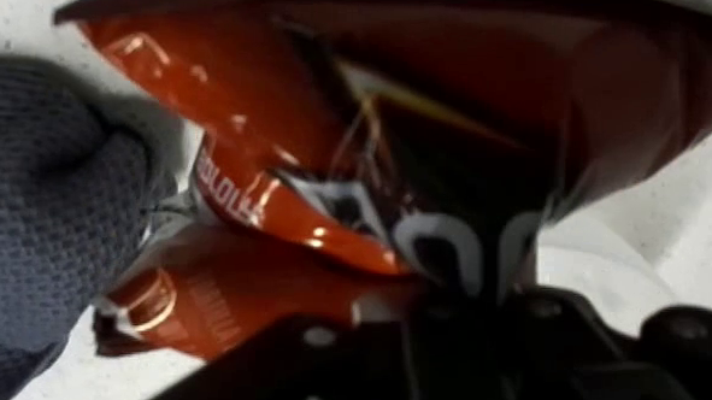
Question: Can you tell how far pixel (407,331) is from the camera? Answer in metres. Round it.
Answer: Estimated at 0.12 m.

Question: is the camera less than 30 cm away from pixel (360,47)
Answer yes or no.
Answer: yes

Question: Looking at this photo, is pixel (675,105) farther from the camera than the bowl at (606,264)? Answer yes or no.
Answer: no

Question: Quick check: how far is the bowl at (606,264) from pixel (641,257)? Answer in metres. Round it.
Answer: Around 0.04 m, point to point.

